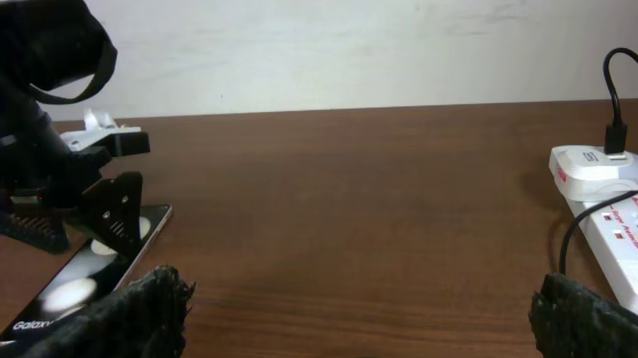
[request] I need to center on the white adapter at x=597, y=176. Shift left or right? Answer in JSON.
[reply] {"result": "right"}
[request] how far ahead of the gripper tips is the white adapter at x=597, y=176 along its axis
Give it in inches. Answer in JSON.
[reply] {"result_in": 8.2}
